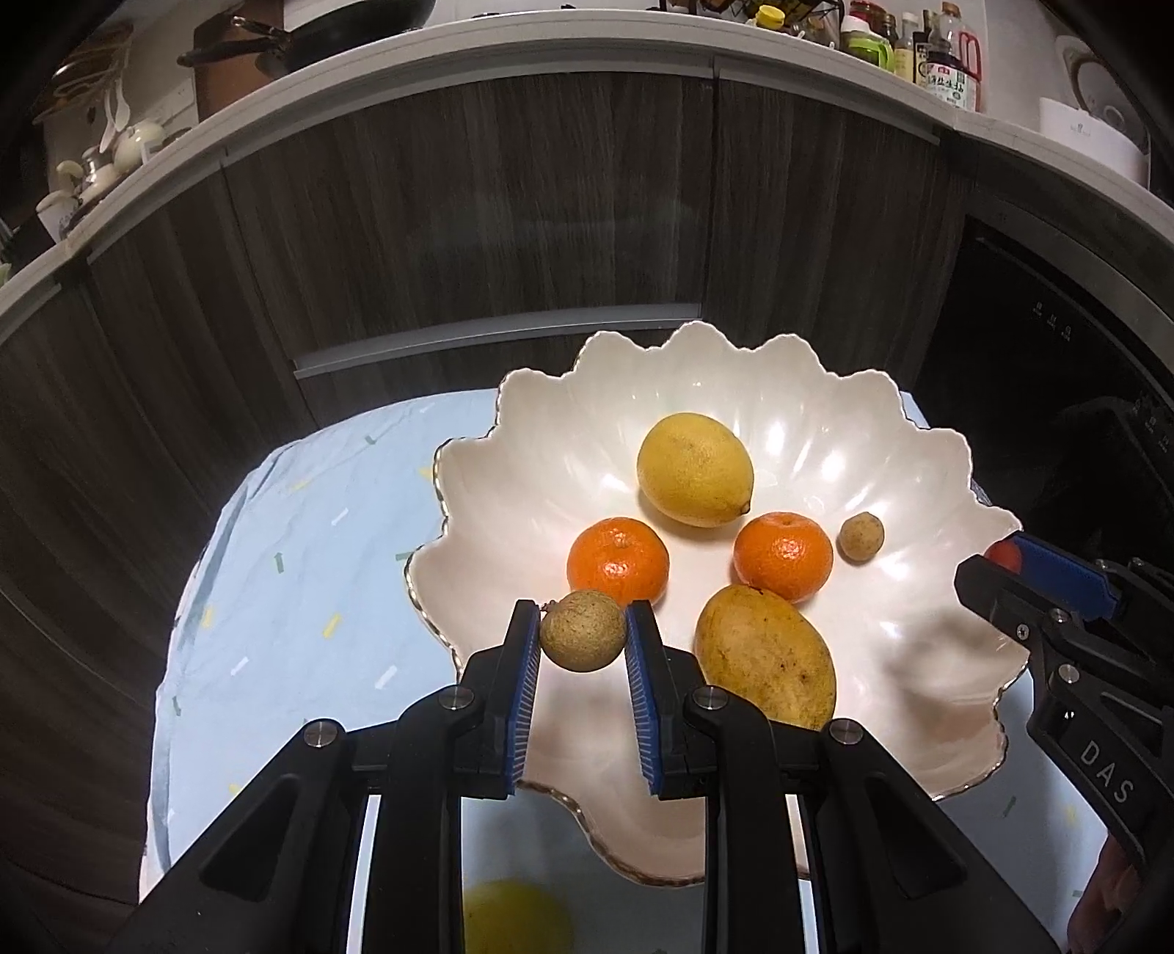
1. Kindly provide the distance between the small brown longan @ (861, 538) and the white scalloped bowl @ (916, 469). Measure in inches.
2.4 inches
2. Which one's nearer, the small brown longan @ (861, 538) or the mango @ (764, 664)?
The mango
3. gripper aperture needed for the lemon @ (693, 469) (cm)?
5.8 centimetres
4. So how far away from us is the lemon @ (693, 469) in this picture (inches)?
7.9 inches
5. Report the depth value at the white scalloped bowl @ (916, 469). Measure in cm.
20.6 centimetres
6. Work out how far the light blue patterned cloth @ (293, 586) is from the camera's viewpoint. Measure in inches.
8.7 inches
